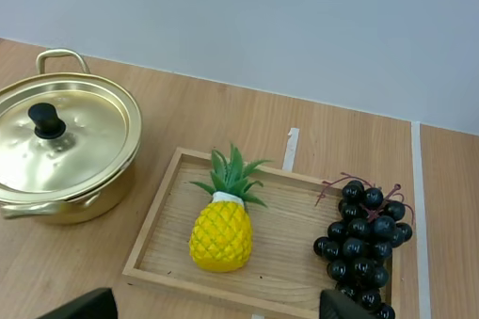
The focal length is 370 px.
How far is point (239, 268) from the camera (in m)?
0.37
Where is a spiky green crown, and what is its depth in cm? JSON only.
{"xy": [229, 175], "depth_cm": 36.8}
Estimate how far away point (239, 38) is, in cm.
45.8
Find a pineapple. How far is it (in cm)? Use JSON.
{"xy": [222, 231], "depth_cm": 32.5}
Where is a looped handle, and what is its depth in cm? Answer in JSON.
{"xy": [59, 52], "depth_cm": 39.6}
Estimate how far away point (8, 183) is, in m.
0.33
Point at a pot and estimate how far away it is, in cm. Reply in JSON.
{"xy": [48, 146], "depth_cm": 34.5}
